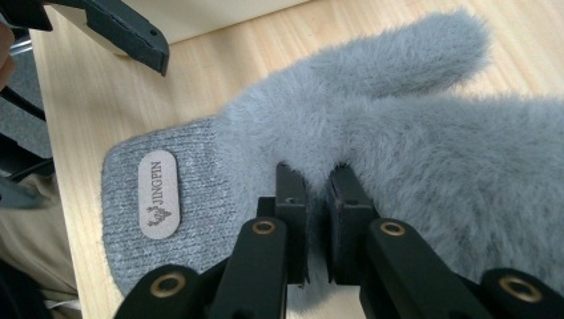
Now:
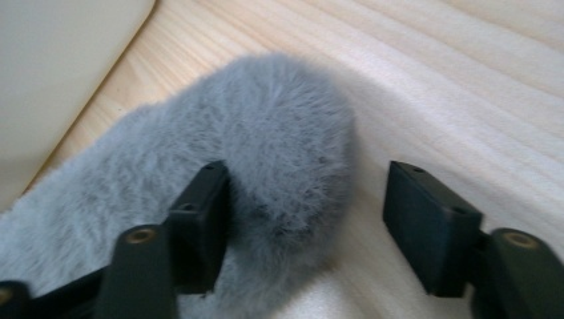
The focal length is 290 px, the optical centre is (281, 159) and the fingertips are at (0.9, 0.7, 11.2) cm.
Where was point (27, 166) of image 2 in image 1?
[208, 24]
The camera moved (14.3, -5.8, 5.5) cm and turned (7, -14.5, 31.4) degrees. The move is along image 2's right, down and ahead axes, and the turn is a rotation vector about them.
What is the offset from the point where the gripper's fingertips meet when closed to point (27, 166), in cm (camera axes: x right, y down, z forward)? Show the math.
Same point in image 1: (208, 24)
Lens distortion: small
With the camera's turn undone = (208, 24) rotated by (-7, 14.5, -31.4) degrees = (236, 103)
Shift in x = 236 - 27 = 209 px
Pixels from centre = 236 - 281 = -45 px
Depth = (focal length * move right - pixels from centre * move ahead) / shift = (290 * 14.3 - (-45) * 5.5) / 209 = (4147 - (-247.5)) / 209 = 4394.5 / 209 = 21.0 cm
Right of the camera ≈ -18.6 cm
Down from the camera ≈ 0.5 cm
Offset = (right, down, depth) - fingertips = (-18.6, 0.5, 21.0) - (0.9, 0.7, 11.2) = (-19.5, -0.2, 9.8) cm
Between the fingers? no
